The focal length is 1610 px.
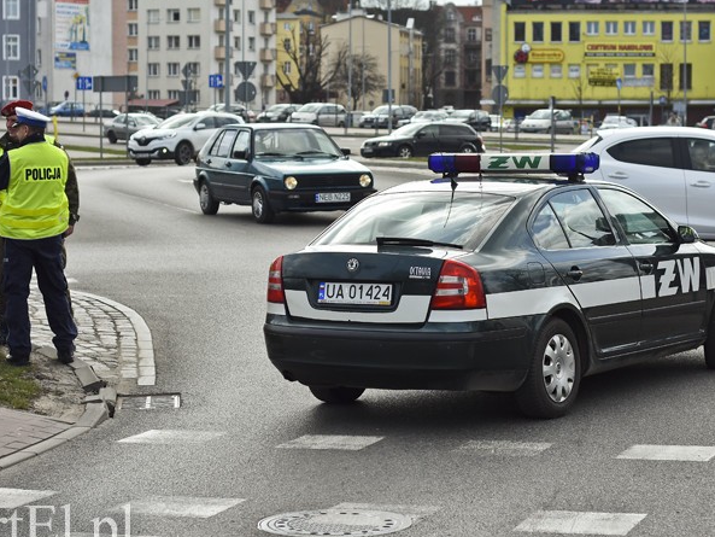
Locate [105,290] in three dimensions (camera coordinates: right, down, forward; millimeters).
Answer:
(-2614, 225, 16727)

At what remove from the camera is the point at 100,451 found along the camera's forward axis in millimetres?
8519

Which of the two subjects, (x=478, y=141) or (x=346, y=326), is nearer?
(x=346, y=326)

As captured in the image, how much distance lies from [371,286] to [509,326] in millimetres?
791

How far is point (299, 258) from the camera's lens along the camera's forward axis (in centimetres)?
929

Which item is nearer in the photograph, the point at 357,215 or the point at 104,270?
the point at 357,215

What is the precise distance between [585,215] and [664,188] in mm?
10605

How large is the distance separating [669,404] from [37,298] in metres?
7.47

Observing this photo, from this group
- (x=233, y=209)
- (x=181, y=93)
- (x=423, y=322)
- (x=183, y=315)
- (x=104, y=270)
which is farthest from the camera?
(x=181, y=93)

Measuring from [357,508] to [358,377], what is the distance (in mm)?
2025

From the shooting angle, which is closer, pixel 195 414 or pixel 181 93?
pixel 195 414

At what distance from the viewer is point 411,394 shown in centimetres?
1036

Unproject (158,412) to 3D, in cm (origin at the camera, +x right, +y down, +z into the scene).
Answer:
(-121, 88, 984)

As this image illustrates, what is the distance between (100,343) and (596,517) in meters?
6.53

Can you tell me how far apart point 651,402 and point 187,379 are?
3248mm

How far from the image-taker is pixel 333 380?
9.11 meters

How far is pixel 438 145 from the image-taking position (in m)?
55.0

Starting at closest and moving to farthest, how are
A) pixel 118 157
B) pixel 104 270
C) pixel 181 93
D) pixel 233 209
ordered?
1. pixel 104 270
2. pixel 233 209
3. pixel 118 157
4. pixel 181 93

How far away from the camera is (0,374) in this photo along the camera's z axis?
1047 cm

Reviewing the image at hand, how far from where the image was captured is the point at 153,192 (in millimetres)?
34459

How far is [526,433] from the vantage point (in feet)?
29.0

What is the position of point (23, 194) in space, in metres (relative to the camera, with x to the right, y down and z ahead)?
(-2.23, -0.49, 10.79)

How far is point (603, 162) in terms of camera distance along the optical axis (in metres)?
20.9
